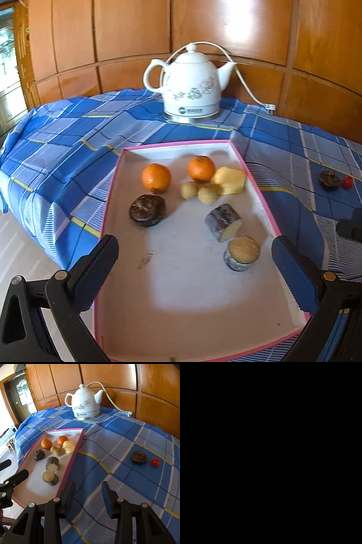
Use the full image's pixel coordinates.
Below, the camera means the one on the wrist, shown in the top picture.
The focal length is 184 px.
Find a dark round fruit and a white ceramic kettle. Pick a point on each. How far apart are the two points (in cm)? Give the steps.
Dark round fruit: at (148, 210), depth ≈ 20.5 cm
White ceramic kettle: at (189, 87), depth ≈ 37.9 cm
Offset across the image ≈ 25.1 cm
Depth offset = 37.9 - 20.5 = 17.4 cm
Total distance = √(offset across the image² + depth offset²) = √(25.1² + 17.4²) = 30.5 cm
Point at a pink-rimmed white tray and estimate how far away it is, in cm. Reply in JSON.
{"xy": [186, 282], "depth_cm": 16.7}
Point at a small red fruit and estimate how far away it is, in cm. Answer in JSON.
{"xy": [347, 182], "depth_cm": 27.5}
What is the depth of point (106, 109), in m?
0.536
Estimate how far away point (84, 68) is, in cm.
64.5
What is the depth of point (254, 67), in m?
0.465
